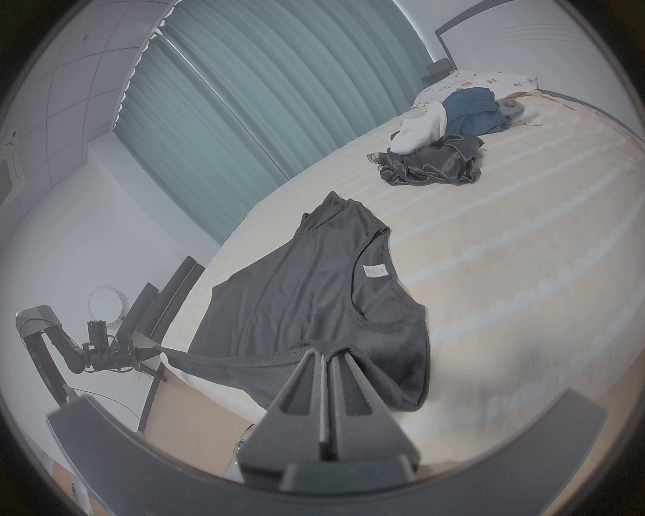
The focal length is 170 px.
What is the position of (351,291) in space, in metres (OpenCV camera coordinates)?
(0.043, 0.048, 0.244)

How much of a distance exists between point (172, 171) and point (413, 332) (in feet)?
9.07

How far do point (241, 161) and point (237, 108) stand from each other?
0.55m

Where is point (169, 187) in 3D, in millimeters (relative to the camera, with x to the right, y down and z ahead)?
(-2101, -966, 1811)

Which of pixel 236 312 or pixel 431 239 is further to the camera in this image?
pixel 236 312

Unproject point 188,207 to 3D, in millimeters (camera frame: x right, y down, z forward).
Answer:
(-1890, -716, 2049)

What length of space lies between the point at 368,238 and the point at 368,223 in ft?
0.11

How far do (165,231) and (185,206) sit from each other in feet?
1.48

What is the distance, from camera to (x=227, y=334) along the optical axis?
34.9 cm

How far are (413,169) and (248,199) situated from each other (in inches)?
78.88

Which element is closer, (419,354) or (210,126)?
(419,354)

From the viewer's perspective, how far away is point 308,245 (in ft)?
1.31

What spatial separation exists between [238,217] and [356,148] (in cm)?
185.4

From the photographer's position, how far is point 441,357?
0.12 m

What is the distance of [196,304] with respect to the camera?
0.66 metres

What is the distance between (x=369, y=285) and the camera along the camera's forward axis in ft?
0.74

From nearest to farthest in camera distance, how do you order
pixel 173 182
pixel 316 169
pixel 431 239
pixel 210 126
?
pixel 431 239 < pixel 316 169 < pixel 210 126 < pixel 173 182

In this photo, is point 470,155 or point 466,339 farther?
point 470,155

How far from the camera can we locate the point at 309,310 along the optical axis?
0.867 ft

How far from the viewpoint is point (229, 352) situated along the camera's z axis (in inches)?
12.00

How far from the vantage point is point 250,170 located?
165.1cm

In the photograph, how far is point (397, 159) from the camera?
0.34 metres

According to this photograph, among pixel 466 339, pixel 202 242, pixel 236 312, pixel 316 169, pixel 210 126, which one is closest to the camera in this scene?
pixel 466 339
